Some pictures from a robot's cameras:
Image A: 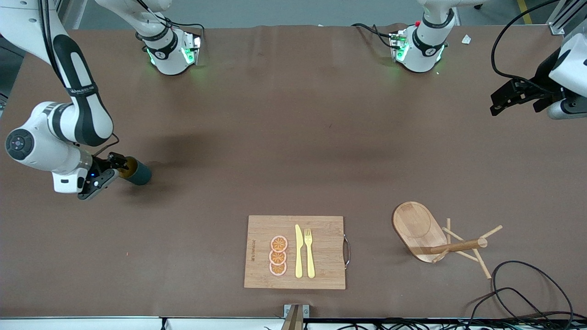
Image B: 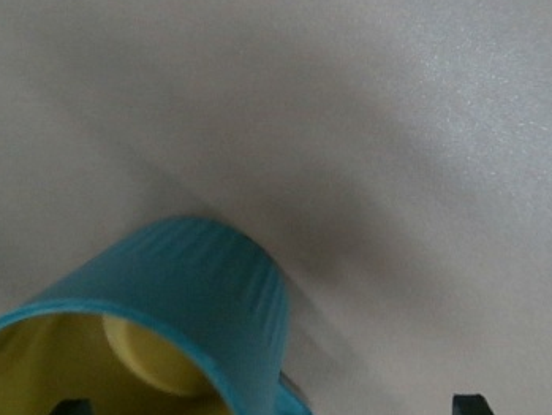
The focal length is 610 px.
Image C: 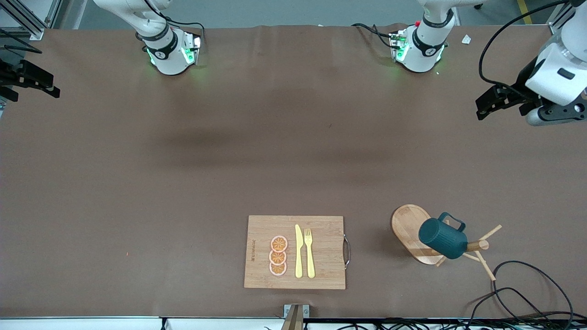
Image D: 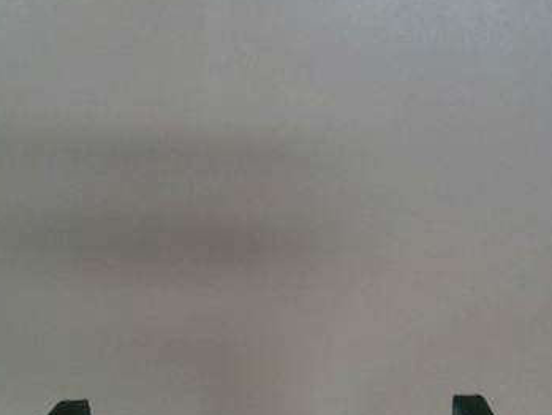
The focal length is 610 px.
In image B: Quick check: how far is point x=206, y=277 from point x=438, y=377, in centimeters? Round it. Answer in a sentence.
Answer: Measured point to point, point x=206, y=277 and point x=438, y=377 are 11 cm apart.
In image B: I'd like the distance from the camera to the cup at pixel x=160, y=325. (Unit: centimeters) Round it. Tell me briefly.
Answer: The depth of the cup at pixel x=160, y=325 is 16 cm.
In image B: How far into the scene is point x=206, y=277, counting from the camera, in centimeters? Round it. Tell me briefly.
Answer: The camera's distance to point x=206, y=277 comes out to 19 cm.
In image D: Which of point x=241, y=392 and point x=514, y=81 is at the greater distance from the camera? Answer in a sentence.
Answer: Between point x=514, y=81 and point x=241, y=392, the one that lies farther from the camera is point x=241, y=392.
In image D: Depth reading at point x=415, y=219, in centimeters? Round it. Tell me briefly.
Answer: The scene depth at point x=415, y=219 is 64 cm.
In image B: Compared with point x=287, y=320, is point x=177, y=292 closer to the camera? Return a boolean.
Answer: True
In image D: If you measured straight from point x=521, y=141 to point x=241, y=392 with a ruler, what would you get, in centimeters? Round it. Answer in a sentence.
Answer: Measured point to point, point x=521, y=141 and point x=241, y=392 are 41 cm apart.
